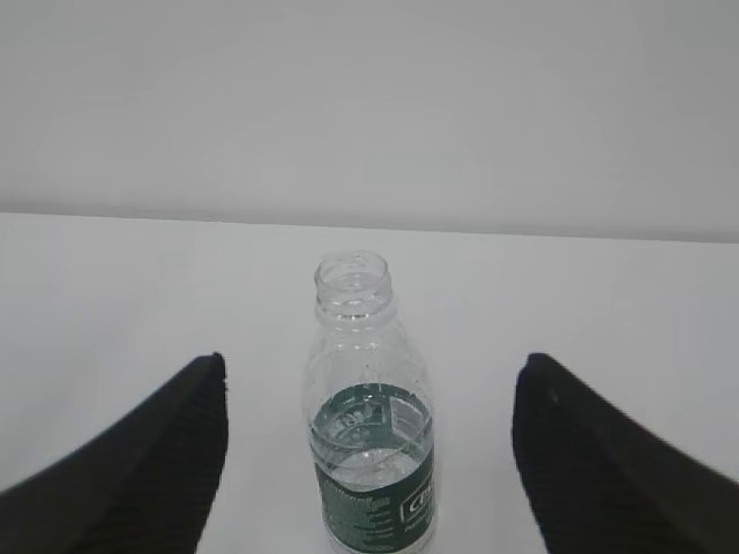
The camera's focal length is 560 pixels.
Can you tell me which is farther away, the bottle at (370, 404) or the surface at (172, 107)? The surface at (172, 107).
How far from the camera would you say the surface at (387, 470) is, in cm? Somewhere near 24.4 cm.
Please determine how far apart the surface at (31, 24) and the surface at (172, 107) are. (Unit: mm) ~136 mm
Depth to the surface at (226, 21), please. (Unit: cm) I'd estimate 47.0 cm.
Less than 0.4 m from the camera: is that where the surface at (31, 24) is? no
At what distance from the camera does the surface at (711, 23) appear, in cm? The camera is 40.8 cm from the surface at (711, 23).
